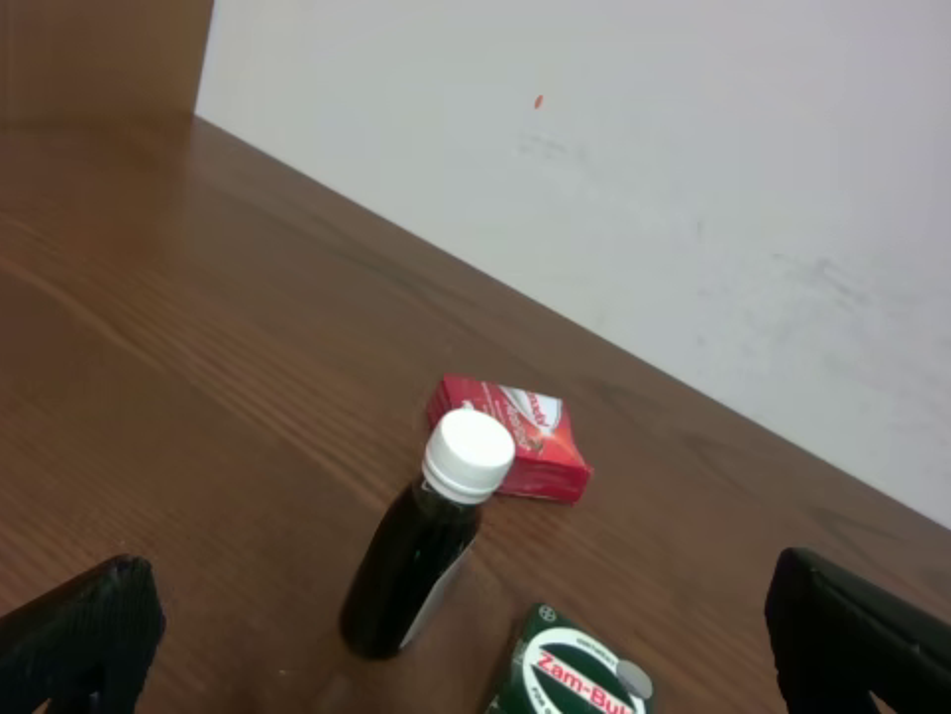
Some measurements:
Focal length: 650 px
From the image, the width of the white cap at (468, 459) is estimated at 1.1 inches.
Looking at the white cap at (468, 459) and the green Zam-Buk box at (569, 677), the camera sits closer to the white cap.
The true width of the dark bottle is 1.3 inches.
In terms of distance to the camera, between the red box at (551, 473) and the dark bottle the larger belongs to the red box.
